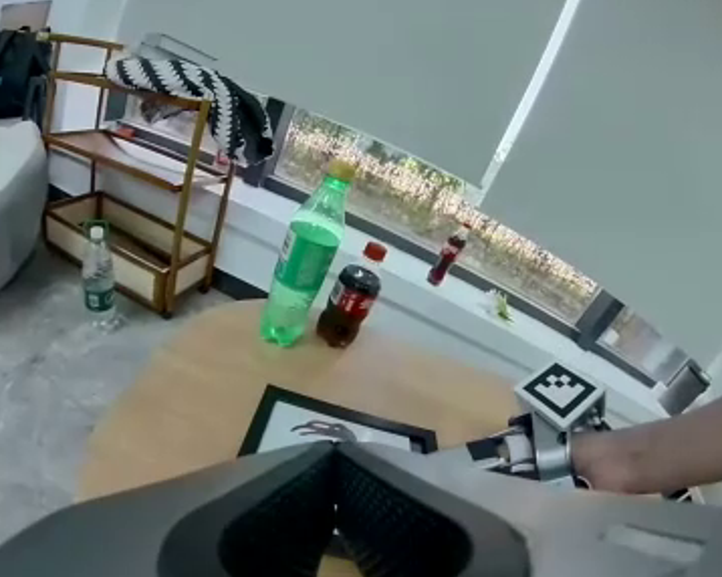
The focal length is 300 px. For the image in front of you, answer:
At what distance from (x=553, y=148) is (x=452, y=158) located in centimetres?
37.5

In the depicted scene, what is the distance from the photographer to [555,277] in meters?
1.269

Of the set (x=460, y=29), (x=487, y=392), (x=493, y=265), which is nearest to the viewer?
(x=487, y=392)

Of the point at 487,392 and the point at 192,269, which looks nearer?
the point at 487,392

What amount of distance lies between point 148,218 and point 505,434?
138.2 centimetres

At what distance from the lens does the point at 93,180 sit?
102.7 centimetres

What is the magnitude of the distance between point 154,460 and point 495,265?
1362 mm

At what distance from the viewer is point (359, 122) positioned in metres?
1.026

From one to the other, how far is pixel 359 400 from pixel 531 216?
102.4 centimetres

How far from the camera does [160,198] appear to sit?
1062 millimetres

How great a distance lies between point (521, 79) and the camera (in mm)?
885

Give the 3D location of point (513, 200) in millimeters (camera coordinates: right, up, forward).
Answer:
(564, 325, 1053)

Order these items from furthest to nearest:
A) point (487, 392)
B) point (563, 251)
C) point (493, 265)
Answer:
point (493, 265) → point (563, 251) → point (487, 392)

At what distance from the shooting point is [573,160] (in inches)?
37.73

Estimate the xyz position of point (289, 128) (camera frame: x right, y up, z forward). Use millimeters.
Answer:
(-294, 682, 1182)

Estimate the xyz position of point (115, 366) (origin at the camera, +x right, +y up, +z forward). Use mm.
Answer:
(-703, -222, 705)

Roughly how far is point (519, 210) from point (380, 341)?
0.869m

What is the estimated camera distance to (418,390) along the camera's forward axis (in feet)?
1.479

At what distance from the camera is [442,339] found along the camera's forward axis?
3.683ft

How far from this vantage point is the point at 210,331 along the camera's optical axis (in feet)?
1.205

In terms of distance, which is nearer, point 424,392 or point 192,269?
point 424,392

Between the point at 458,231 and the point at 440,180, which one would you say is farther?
the point at 440,180

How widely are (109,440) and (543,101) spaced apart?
136.7 cm
